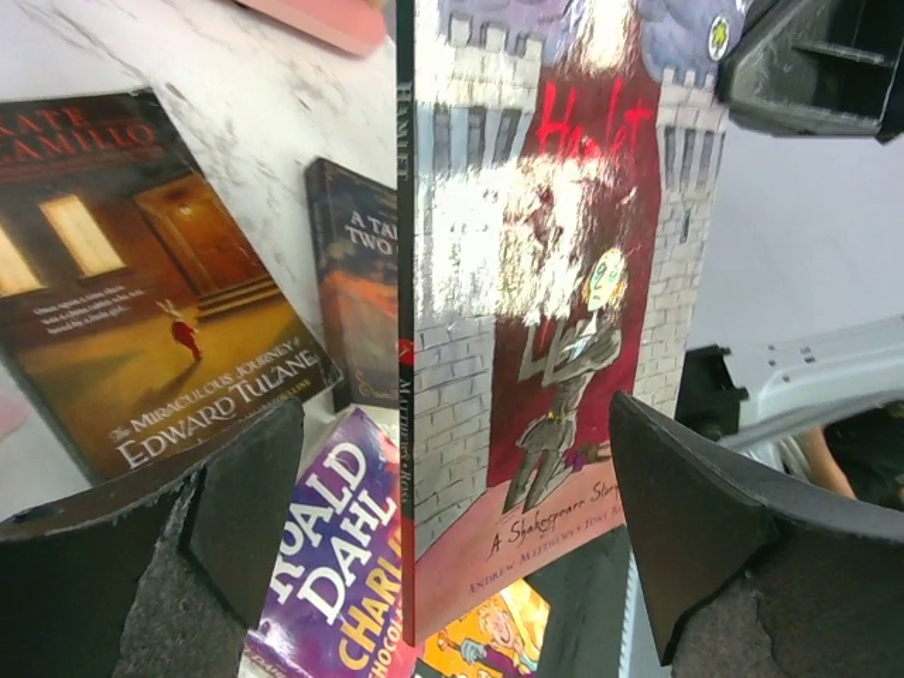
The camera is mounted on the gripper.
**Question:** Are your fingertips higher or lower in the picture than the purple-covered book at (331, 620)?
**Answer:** higher

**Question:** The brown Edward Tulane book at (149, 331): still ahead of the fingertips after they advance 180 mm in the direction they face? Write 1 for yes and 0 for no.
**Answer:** 0

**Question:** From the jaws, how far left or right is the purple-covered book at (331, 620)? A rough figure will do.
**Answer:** left 61 mm

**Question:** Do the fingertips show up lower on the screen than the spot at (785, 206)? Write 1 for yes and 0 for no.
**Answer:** 1

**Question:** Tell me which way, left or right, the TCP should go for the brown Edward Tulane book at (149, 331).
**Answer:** left

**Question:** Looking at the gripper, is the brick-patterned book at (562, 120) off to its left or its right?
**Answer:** right

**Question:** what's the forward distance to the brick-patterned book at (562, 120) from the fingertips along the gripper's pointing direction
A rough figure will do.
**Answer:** approx. 59 mm

